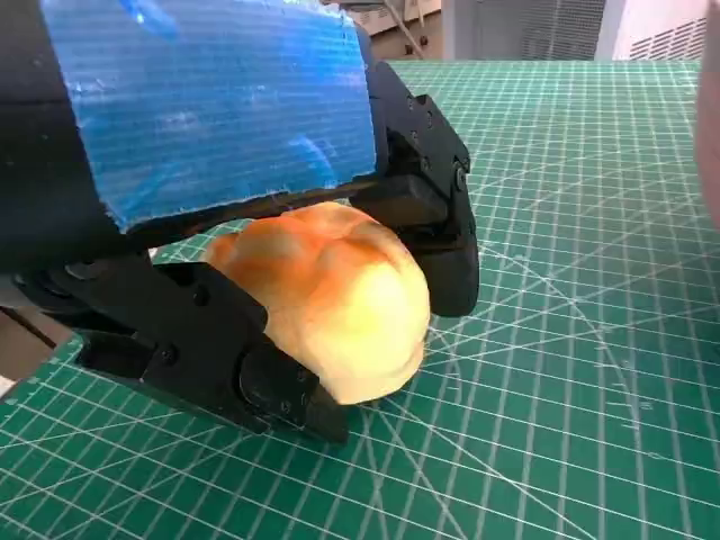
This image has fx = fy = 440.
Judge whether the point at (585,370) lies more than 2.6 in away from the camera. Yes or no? yes
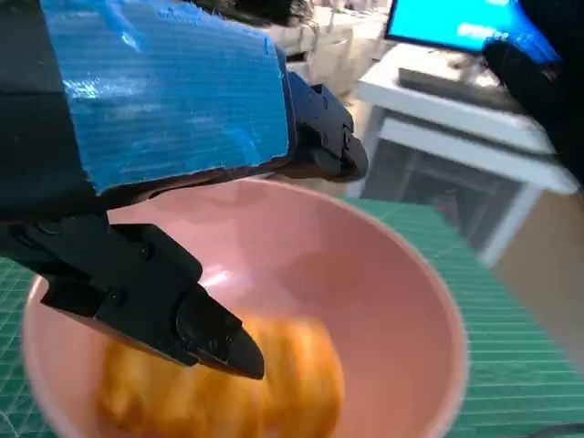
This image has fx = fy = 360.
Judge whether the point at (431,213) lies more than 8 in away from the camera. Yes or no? yes
